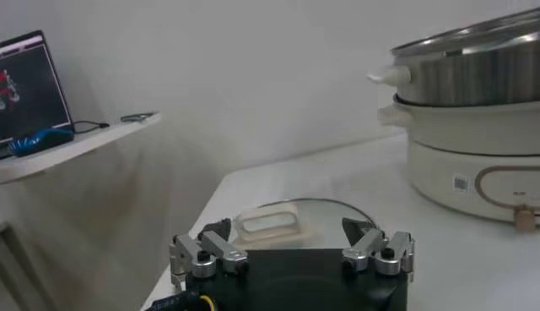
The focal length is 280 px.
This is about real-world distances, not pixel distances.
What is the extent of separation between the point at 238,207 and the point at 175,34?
0.472 m

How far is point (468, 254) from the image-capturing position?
303 mm

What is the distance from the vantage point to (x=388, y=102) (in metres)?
0.700

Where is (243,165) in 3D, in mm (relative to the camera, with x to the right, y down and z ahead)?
(-77, 15, 806)

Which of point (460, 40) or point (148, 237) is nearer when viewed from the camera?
point (460, 40)

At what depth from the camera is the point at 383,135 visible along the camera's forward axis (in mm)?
729

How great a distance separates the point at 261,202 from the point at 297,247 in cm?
17.9

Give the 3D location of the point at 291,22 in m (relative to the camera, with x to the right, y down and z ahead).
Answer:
(0.051, -0.328, 0.662)

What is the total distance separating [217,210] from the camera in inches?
22.96

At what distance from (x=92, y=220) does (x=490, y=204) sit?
1070 millimetres

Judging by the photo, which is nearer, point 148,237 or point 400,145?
point 400,145

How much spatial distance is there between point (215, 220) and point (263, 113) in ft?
1.087

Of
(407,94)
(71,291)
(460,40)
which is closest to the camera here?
(460,40)

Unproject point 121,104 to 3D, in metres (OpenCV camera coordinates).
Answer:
(-0.424, -0.158, 0.787)

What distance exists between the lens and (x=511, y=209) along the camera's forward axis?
0.305 meters

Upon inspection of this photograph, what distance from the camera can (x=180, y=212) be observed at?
0.884m

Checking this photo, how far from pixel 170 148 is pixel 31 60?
0.391 meters

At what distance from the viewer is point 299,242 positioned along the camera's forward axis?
399 millimetres

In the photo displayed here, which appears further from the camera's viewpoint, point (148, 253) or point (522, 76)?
point (148, 253)

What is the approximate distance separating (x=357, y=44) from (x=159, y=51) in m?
0.503

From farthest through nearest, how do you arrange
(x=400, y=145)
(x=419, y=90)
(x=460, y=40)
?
1. (x=400, y=145)
2. (x=419, y=90)
3. (x=460, y=40)

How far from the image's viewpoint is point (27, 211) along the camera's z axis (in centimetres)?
96.1

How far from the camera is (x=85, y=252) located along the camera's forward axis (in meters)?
0.991
